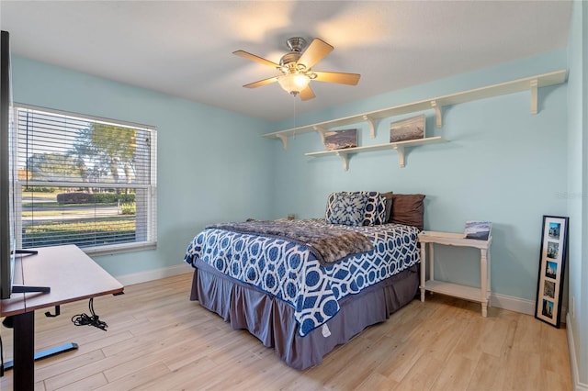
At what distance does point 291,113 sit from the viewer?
4398mm

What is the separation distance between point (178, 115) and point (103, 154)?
3.40 feet

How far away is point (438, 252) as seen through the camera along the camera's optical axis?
3.06 m

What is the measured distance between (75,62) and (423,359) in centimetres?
394

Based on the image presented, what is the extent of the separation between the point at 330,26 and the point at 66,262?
7.70ft

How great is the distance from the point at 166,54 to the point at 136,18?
0.51m

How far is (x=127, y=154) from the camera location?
3.33 meters

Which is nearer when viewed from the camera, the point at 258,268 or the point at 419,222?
the point at 258,268

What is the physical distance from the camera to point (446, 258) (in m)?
3.01

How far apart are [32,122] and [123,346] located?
2347 mm

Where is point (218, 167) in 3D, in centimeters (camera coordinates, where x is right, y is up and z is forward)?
(-114, 42, 415)

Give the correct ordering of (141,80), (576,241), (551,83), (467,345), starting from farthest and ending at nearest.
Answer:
(141,80) → (551,83) → (467,345) → (576,241)

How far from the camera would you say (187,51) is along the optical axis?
2.48 metres

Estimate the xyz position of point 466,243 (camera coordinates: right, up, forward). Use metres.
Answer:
(1.58, -0.44, 2.54)

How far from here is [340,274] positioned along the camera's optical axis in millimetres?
1903

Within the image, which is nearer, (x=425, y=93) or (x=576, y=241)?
(x=576, y=241)

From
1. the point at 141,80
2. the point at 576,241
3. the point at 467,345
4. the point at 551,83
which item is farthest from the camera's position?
the point at 141,80

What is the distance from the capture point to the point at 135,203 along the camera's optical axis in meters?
3.44

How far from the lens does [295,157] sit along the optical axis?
458cm

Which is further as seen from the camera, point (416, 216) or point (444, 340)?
point (416, 216)

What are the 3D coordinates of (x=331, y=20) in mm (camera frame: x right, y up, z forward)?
(270, 1269, 2010)

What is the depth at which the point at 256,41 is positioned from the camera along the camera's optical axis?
2299 millimetres

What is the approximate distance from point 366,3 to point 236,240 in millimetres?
1982
